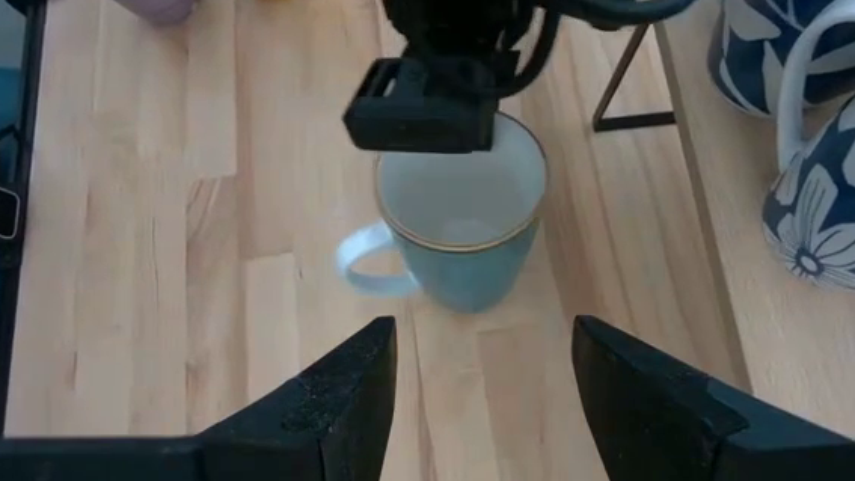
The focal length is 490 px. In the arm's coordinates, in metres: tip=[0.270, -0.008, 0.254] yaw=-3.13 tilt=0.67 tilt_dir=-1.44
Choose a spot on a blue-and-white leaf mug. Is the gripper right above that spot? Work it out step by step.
Blue-and-white leaf mug: pixel (848, 201)
Spot straight below the gripper: (490, 383)
Error right in the image ~ 0.125 m
Error up in the image ~ 0.052 m
Image right, in the arm's axes = (cos(yaw), sin(yaw)) = (cos(-3.13), sin(-3.13)) = (-1.000, -0.012)
Image up, in the arm's axes = (-sin(yaw), cos(yaw)) = (0.012, -1.000)
Move = error right * image right + error up * image up = 0.125 * (-1.000, -0.012) + 0.052 * (0.012, -1.000) = (-0.124, -0.053) m
New position = tip + move = (0.270, -0.008) + (-0.124, -0.053) = (0.146, -0.061) m
Distance to move = sqrt((-0.124)**2 + (-0.053)**2) = 0.135 m
Lined up (within 0.02 m)? 0.135 >= 0.02, so no
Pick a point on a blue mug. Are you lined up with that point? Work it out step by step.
Blue mug: pixel (771, 3)
Spot straight below the gripper: (490, 383)
Error right in the image ~ 0.112 m
Error up in the image ~ 0.131 m
Image right, in the arm's axes = (cos(yaw), sin(yaw)) = (cos(-3.13), sin(-3.13)) = (-1.000, -0.012)
Image up, in the arm's axes = (-sin(yaw), cos(yaw)) = (0.012, -1.000)
Move = error right * image right + error up * image up = 0.112 * (-1.000, -0.012) + 0.131 * (0.012, -1.000) = (-0.110, -0.132) m
New position = tip + move = (0.270, -0.008) + (-0.110, -0.132) = (0.160, -0.140) m
Distance to move = sqrt((-0.110)**2 + (-0.132)**2) = 0.172 m
Lined up (within 0.02 m)? 0.172 >= 0.02, so no
